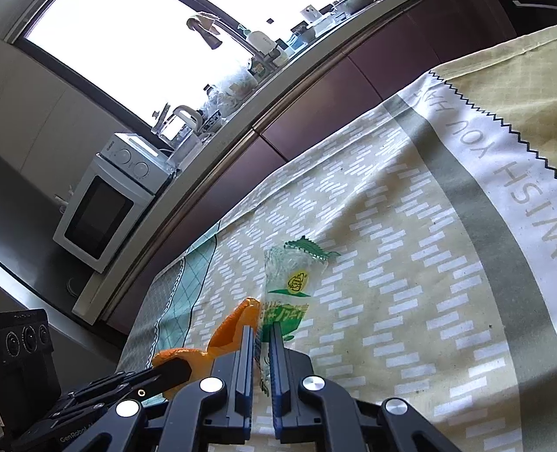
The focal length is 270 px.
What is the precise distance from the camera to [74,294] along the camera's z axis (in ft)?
2.28

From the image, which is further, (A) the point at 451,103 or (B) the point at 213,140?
(B) the point at 213,140

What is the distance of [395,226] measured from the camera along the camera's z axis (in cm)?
15.8

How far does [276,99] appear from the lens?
0.61 m

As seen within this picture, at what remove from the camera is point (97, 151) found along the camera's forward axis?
0.98 m

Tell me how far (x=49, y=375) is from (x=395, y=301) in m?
0.26

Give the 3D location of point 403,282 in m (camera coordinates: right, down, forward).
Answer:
(0.066, 0.027, 0.128)

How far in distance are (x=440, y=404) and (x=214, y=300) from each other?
233 mm

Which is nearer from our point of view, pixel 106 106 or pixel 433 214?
pixel 433 214

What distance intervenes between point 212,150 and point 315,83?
311 mm

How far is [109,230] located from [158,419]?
90.0cm

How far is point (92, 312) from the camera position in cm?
64.2

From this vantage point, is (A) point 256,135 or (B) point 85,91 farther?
(B) point 85,91

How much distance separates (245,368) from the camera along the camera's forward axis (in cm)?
8.1

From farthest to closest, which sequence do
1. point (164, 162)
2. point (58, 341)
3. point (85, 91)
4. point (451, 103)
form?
point (85, 91), point (164, 162), point (58, 341), point (451, 103)

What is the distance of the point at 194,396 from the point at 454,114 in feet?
0.81

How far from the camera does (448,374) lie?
0.264 ft

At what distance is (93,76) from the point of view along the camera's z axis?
37.52 inches

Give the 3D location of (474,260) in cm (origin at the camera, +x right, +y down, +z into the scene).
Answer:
(9.5, 1.2, 10.4)

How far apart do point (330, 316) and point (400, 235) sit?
0.07 meters

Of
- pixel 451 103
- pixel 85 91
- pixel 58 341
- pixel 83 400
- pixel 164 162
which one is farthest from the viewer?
pixel 85 91

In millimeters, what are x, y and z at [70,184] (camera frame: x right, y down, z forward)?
(-901, -225, 915)

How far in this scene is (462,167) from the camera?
14.2 centimetres
